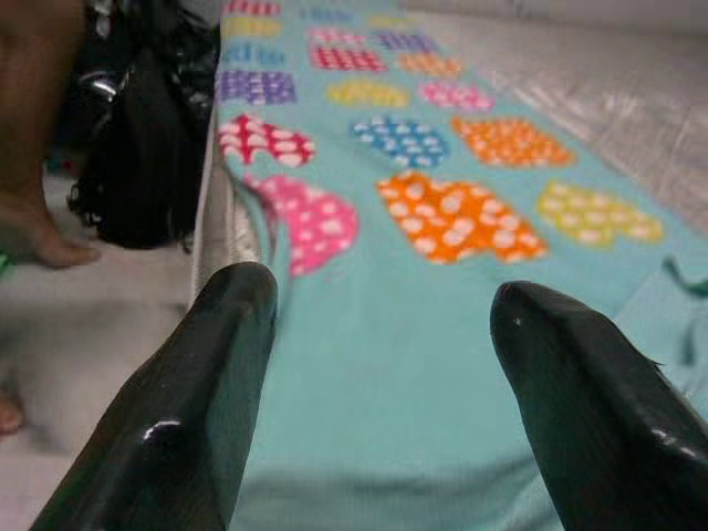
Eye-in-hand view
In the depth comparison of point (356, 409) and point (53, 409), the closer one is point (356, 409).
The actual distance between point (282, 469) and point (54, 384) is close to 73 centimetres.
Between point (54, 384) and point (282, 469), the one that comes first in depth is point (282, 469).
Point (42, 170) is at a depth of 82 centimetres.
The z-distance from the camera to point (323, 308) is 32 centimetres.
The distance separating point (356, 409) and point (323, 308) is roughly 9 centimetres.
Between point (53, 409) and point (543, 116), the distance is 94 centimetres.
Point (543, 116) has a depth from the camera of 72 centimetres.
